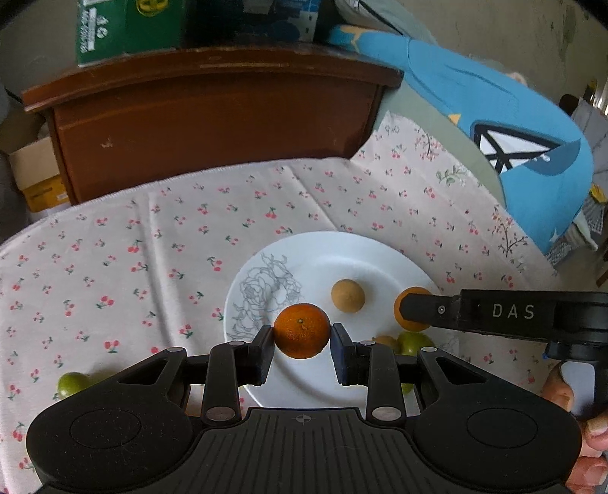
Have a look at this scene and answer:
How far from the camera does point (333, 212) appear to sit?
331 millimetres

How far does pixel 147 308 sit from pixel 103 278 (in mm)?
61

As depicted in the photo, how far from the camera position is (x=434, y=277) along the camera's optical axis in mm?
291

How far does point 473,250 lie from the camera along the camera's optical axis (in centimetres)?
30.9

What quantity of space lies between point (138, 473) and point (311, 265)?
0.23m

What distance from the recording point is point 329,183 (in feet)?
1.21

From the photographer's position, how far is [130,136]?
0.824 ft

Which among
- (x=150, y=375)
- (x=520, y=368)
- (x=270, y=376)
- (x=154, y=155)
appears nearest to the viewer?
(x=150, y=375)

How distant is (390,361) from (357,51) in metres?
0.51

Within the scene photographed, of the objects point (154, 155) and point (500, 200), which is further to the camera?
point (154, 155)

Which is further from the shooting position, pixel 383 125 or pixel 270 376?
pixel 383 125

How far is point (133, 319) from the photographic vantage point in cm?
19.8

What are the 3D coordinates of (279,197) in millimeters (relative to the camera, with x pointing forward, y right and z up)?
(330, -30, 77)

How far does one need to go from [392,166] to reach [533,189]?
8.15 inches

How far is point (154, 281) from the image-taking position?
0.740 ft

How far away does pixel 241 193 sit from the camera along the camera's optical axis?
32.2cm

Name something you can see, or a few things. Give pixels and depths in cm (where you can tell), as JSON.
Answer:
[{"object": "green carton", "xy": [125, 30]}, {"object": "brown wooden cabinet", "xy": [213, 125], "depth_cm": 29.6}, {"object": "cardboard box", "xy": [34, 171]}, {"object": "blue cushion", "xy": [512, 125], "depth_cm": 22.1}, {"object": "white plate", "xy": [342, 258], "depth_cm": 27.5}, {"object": "tan round fruit", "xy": [348, 295], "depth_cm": 22.4}]

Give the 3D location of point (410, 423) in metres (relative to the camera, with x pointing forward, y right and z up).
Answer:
(0.056, 0.025, -0.038)
